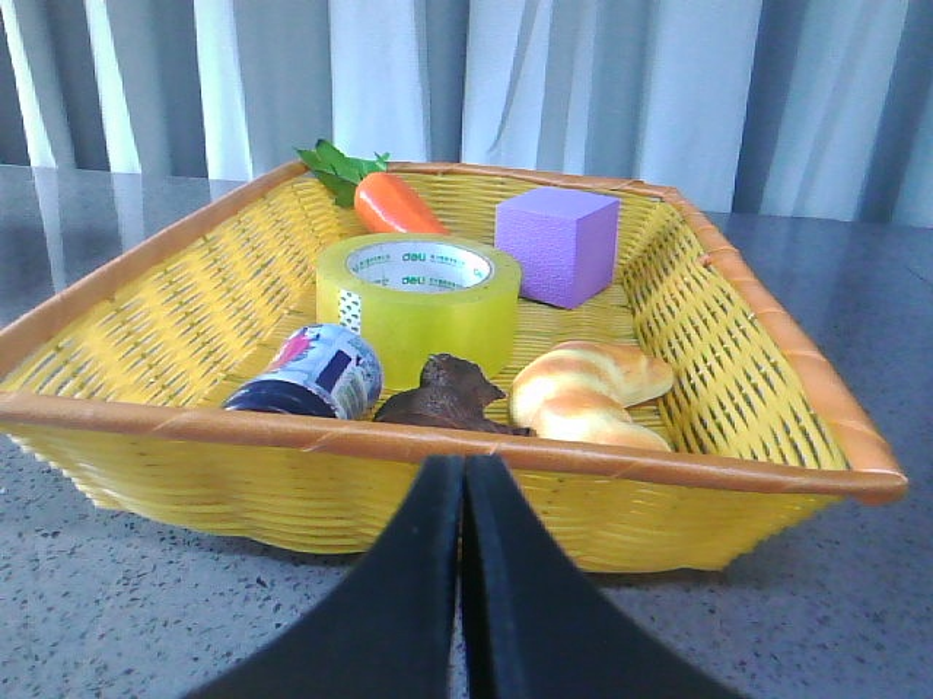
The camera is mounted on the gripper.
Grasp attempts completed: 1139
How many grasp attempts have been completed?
1139 grasp attempts
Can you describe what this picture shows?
A yellow basket with a brown rim holds a roll of tape, a carrot, a purple block, a can, a dark brown lump and a bread-like item, with pale curtains behind it.
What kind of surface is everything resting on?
It is resting on a dark grey, speckled surface.
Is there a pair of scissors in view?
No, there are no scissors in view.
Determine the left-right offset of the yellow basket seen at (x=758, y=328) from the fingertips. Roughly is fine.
Roughly 0.12m right for the yellow basket seen at (x=758, y=328).
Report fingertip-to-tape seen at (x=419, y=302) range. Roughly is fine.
About 0.23m straight-line.
